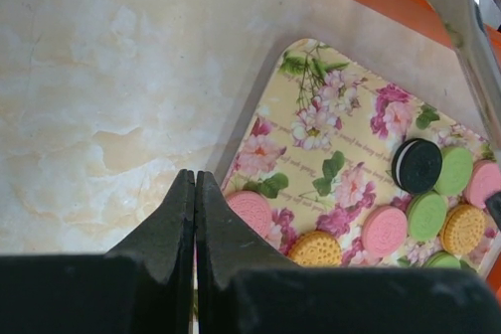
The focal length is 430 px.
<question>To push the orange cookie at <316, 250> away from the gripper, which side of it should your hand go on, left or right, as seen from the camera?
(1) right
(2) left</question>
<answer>2</answer>
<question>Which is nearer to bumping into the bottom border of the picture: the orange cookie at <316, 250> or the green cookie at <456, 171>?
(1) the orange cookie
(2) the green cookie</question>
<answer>1</answer>
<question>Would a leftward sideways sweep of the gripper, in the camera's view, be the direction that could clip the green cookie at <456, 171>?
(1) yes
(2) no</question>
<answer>2</answer>
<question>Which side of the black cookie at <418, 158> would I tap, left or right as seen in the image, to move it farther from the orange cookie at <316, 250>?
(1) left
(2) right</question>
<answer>1</answer>
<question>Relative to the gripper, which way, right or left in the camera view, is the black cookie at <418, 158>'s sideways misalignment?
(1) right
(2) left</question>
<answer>1</answer>
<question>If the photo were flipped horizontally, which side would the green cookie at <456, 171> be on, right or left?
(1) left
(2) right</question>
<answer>1</answer>
